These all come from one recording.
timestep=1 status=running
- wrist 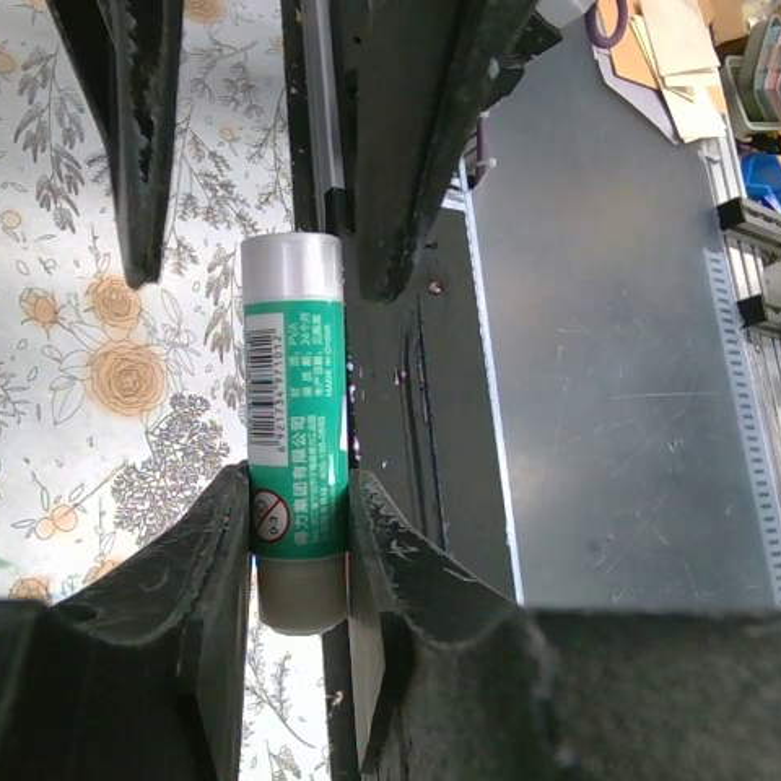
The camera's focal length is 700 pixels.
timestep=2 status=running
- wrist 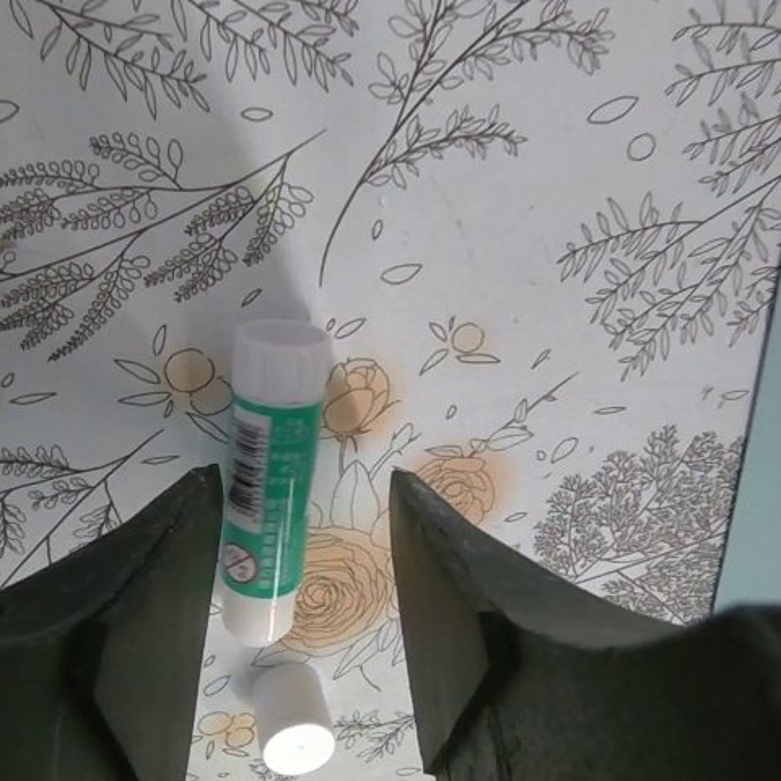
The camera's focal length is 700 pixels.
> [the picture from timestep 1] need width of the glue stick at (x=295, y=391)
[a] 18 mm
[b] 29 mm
a
